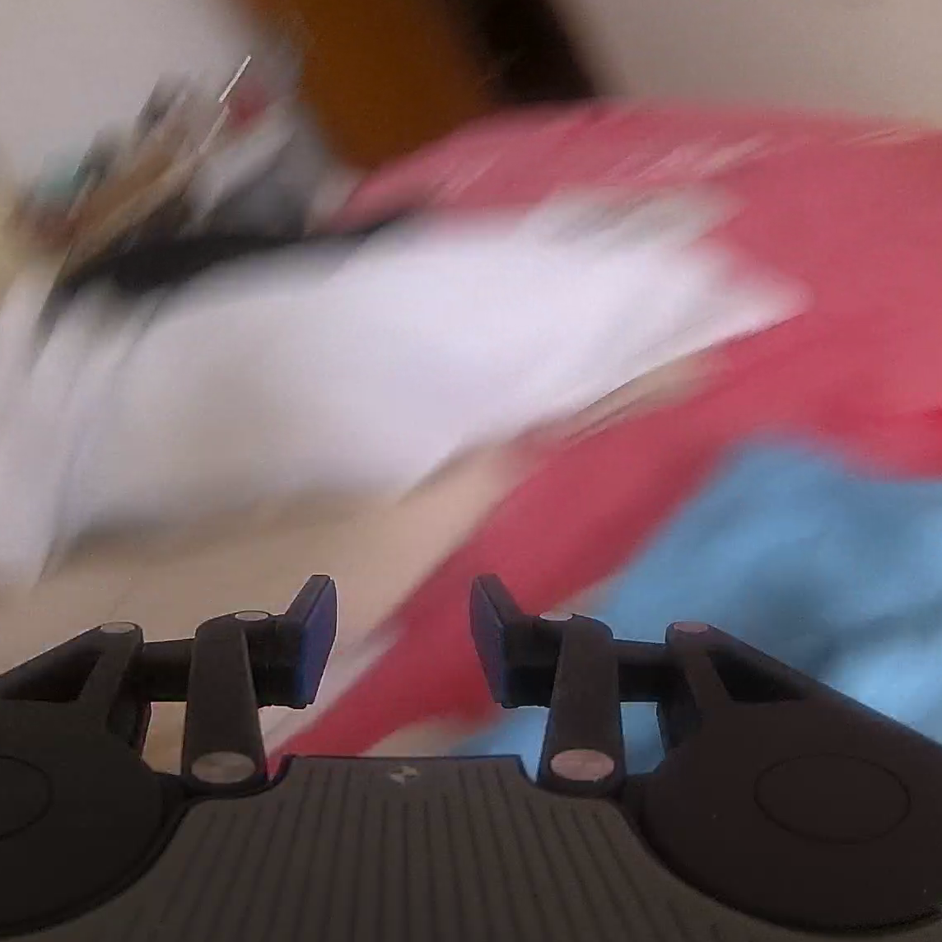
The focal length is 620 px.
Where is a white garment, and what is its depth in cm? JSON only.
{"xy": [306, 370], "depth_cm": 31.9}
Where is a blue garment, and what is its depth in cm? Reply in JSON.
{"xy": [919, 597], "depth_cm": 15.9}
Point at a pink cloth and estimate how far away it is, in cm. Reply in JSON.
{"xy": [928, 356], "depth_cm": 22.7}
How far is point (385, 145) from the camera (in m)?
1.952
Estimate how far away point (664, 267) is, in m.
0.337
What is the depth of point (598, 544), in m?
0.260
